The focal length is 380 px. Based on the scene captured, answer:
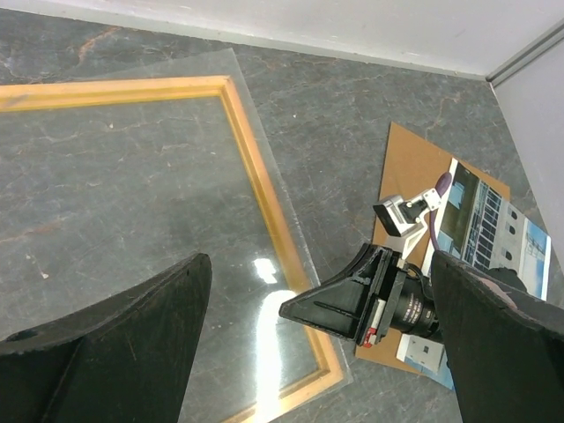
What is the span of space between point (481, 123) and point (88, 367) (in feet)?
2.839

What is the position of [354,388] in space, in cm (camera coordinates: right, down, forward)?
(9.5, 22.9, 48.5)

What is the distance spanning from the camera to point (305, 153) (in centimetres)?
57.6

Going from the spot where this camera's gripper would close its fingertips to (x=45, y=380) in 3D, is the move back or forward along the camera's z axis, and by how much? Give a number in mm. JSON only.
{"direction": "back", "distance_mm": 84}

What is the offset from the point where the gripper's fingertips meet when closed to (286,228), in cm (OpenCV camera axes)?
(-0.7, 0.4, 35.8)

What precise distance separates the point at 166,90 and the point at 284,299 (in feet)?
1.020

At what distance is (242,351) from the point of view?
45.2 cm

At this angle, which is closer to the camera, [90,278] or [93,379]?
[93,379]

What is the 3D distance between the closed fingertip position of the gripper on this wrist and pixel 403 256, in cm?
25.7

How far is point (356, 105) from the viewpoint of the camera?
64.8 cm

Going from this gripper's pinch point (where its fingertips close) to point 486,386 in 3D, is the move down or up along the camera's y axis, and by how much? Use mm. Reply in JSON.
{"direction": "down", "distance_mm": 26}

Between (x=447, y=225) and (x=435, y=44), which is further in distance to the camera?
(x=435, y=44)

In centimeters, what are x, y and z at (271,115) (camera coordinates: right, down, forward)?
(-1.3, -14.4, 57.6)

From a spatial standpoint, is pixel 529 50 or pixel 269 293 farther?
pixel 529 50

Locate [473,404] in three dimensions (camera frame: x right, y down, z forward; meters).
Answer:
(0.054, 0.054, 0.101)

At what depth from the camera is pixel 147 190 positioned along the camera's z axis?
0.474m

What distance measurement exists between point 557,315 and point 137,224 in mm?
441

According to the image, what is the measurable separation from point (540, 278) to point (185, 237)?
0.660m

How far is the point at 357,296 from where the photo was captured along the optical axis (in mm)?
381

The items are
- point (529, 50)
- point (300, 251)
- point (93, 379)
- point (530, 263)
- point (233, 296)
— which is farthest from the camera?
point (529, 50)

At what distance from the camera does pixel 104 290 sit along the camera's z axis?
424mm

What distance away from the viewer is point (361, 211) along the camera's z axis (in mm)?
579

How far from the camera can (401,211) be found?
0.387 metres

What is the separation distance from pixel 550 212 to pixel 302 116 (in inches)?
23.57

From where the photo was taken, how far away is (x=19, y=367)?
0.197ft

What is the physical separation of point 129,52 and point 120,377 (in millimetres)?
529

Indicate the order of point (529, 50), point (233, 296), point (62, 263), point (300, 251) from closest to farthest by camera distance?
point (62, 263) < point (233, 296) < point (300, 251) < point (529, 50)
